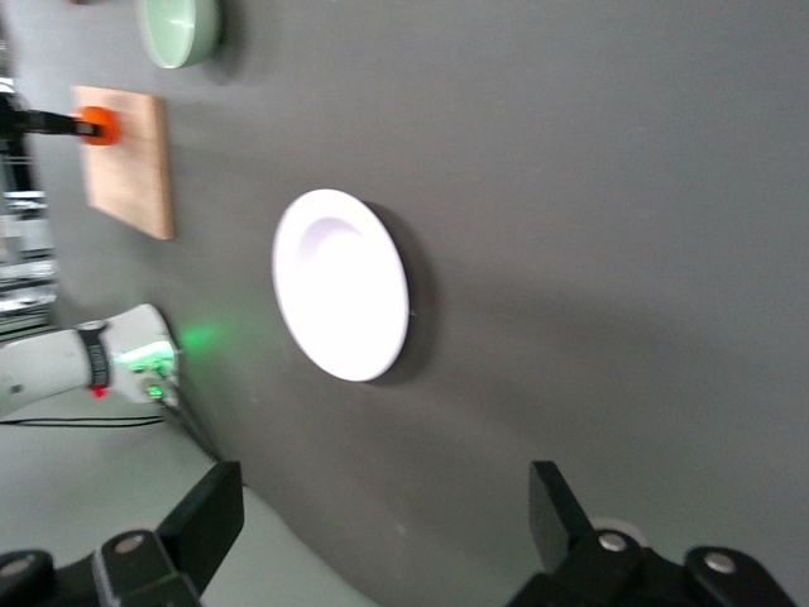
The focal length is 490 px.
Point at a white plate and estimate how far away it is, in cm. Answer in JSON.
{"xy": [338, 272], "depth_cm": 57.5}
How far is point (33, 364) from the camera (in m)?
0.810
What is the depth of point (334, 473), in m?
0.696
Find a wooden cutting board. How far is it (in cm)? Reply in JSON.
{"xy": [124, 171], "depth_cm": 90.9}
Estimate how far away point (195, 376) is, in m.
0.935
